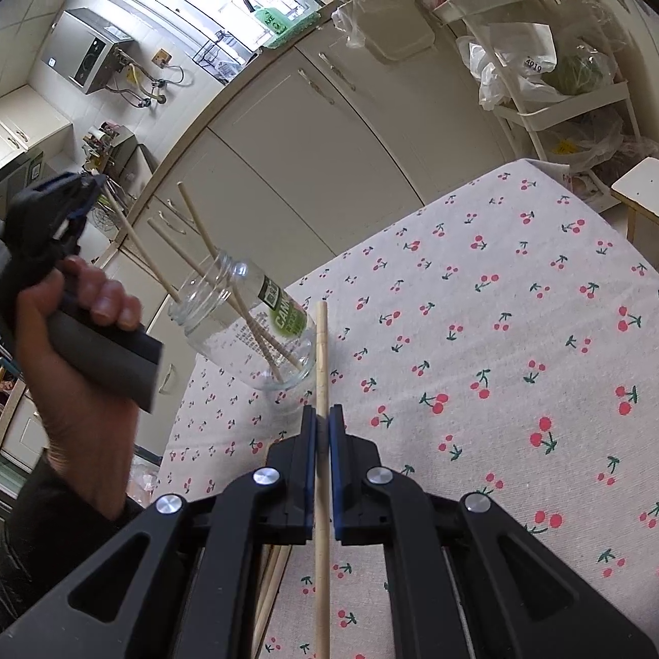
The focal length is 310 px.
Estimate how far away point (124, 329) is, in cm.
16.0
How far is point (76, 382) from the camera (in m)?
0.139
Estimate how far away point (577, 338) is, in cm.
12.9
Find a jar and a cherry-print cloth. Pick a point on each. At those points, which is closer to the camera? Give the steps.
Jar: at (234, 314), depth: about 22.0 cm
Cherry-print cloth: at (511, 353), depth: about 15.7 cm
Compare the depths: 15.7 < 22.0
Closer to the camera: cherry-print cloth
